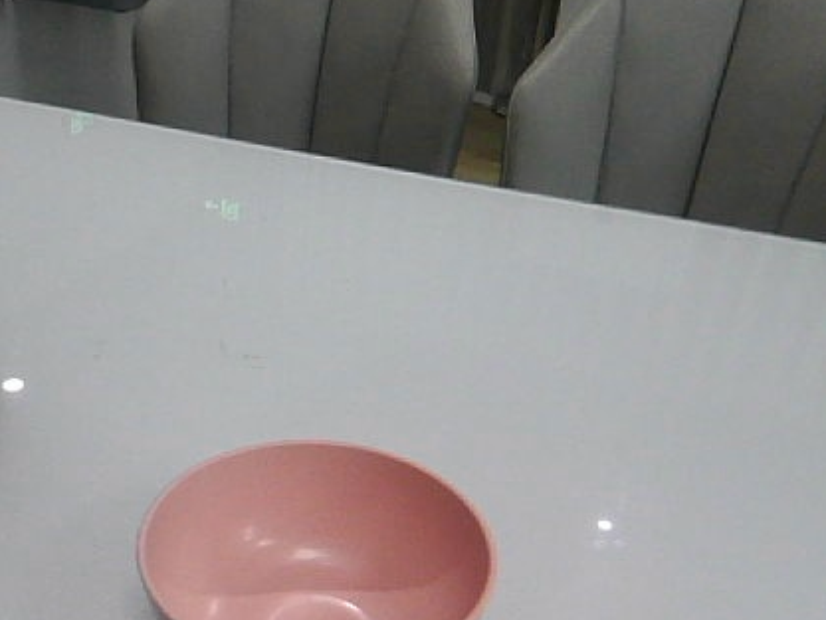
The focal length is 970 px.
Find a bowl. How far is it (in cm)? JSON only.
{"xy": [278, 539], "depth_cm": 41.7}
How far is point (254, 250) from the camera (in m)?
0.732
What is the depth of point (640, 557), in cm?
46.3
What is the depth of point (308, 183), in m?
0.864
